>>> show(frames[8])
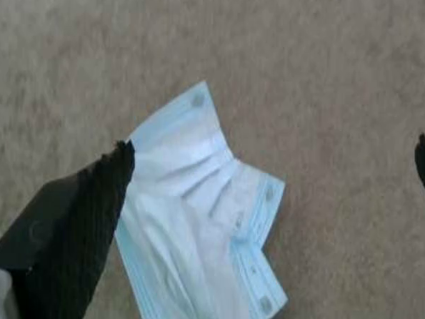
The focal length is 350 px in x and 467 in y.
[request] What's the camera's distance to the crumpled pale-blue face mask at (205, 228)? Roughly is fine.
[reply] 19 centimetres.
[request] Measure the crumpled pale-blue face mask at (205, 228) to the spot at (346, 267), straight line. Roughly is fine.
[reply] 8 centimetres.
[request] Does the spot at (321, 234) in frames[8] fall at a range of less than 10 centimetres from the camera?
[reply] No.
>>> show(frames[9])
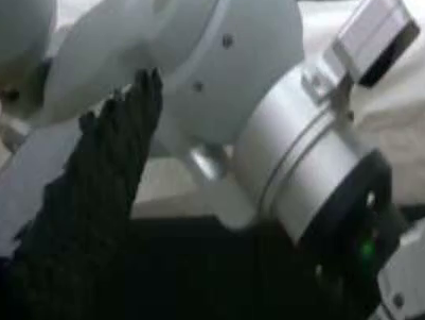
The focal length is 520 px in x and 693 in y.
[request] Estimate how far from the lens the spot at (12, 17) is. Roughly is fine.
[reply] 43 centimetres.
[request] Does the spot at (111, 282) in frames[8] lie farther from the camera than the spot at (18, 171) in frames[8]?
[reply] No.
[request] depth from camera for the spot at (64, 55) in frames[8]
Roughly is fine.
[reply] 30 centimetres.
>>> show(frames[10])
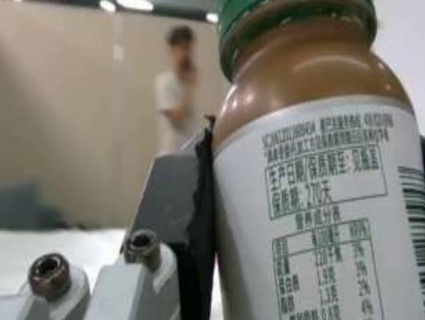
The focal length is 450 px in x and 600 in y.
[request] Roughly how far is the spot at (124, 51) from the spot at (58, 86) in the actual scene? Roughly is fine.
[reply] 59 centimetres.
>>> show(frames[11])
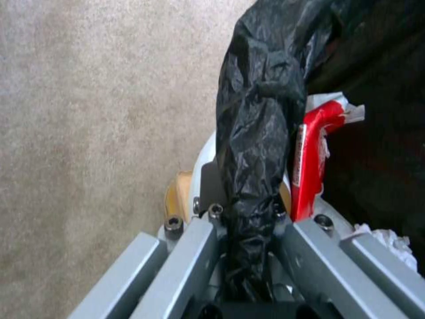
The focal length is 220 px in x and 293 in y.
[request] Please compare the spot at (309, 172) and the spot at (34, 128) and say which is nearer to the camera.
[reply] The spot at (309, 172).
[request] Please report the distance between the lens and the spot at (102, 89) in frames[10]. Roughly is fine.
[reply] 399 centimetres.
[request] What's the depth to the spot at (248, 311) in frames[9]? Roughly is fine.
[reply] 96 centimetres.
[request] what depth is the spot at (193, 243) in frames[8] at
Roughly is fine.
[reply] 18 centimetres.
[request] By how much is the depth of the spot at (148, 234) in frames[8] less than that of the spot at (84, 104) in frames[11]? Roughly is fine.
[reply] 27 centimetres.
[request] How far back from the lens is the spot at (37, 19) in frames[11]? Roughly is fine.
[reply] 47 centimetres.
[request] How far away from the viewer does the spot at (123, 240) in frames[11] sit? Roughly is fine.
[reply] 43 centimetres.
